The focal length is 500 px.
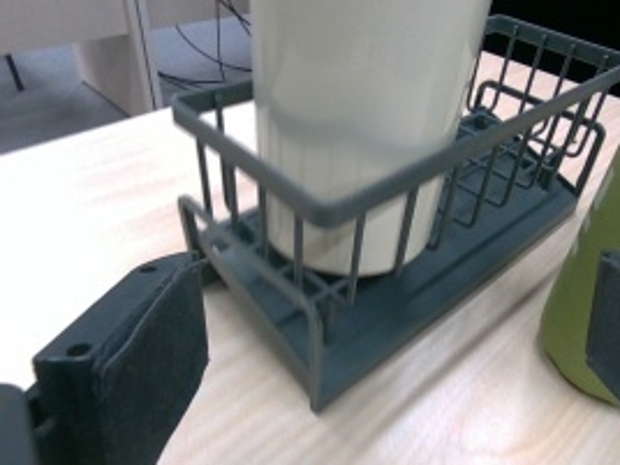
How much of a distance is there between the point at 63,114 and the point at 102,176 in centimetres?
172.3

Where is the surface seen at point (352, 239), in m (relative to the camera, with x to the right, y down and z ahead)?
(0.017, 0.003, 0.189)

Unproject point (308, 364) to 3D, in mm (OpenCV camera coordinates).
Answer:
(0, 52, 199)

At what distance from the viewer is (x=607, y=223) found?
0.581 feet

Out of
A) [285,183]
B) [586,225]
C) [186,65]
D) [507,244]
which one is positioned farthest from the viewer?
[186,65]

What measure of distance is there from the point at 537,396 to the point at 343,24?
17.5 cm

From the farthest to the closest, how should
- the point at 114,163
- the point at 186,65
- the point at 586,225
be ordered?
the point at 186,65, the point at 114,163, the point at 586,225

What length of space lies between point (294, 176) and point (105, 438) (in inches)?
4.89

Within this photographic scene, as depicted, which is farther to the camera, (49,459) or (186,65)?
(186,65)

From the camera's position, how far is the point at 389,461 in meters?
0.190

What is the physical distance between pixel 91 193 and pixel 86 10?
140.2cm

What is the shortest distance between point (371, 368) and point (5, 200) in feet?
0.809

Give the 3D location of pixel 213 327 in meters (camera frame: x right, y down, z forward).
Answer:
(-0.044, 0.045, 0.242)

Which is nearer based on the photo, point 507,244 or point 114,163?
point 507,244

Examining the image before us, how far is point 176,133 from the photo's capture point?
396 mm

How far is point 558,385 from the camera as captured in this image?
0.216m

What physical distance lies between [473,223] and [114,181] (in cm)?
22.8

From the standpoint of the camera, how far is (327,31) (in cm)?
14.5

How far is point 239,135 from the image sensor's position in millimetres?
396

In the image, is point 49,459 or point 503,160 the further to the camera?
point 503,160

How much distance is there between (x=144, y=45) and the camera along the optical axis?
1.605 m

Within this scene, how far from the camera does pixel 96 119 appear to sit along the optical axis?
184.0cm

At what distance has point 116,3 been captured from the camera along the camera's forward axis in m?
1.531
